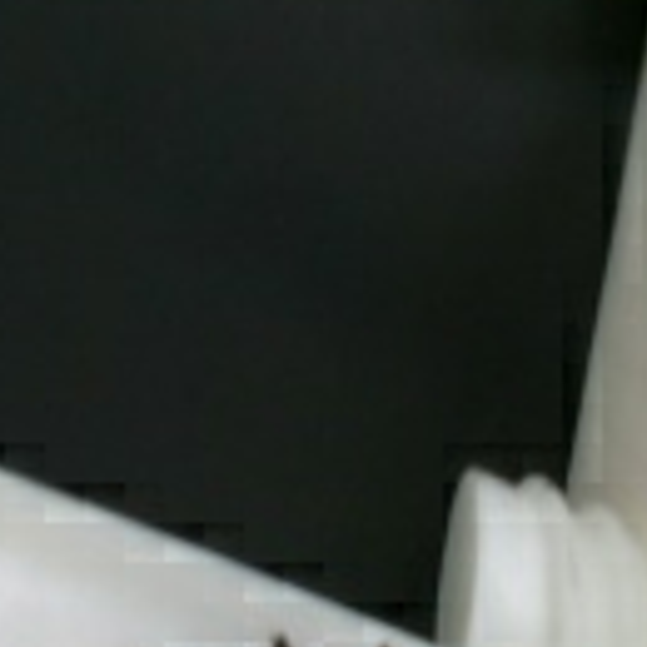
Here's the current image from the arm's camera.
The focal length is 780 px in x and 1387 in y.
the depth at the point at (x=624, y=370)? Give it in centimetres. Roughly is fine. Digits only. 14
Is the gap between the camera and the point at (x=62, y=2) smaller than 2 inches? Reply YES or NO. NO
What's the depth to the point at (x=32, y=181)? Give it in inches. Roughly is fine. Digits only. 6
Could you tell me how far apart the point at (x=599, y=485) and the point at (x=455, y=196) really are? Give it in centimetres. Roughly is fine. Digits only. 4
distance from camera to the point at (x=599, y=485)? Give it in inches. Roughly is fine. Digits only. 5
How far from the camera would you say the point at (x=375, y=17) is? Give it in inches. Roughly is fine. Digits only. 6
